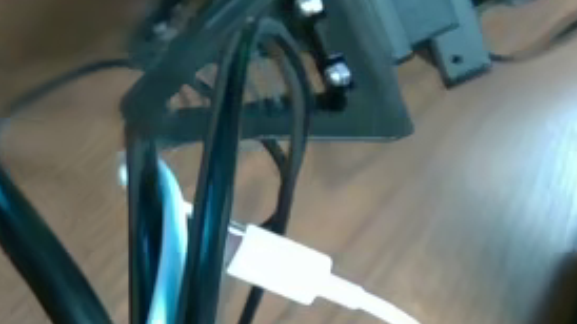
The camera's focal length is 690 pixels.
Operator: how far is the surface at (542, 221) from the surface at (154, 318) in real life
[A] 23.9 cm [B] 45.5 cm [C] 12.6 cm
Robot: B
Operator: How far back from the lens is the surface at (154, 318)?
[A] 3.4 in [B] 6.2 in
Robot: A
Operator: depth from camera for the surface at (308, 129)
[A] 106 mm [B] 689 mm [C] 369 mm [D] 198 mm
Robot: D
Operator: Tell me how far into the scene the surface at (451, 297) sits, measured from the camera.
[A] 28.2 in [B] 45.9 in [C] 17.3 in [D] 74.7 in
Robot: C
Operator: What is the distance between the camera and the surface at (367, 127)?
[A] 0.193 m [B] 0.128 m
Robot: A
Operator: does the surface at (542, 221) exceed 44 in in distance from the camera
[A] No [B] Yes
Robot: A
